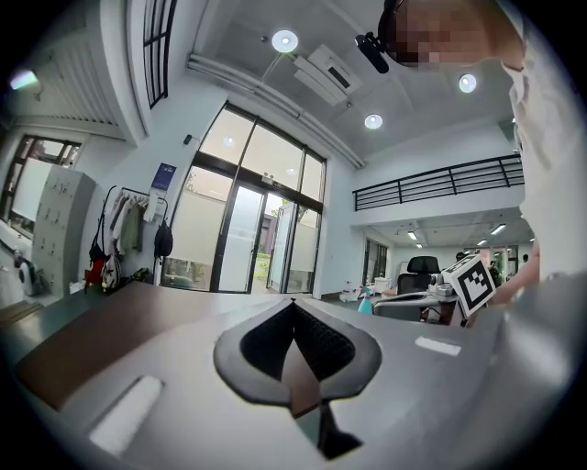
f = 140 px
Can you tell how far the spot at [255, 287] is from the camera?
3.19 m
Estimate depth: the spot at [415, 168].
2.98 m
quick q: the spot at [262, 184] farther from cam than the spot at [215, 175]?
yes
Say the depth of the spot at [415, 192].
2.94 m
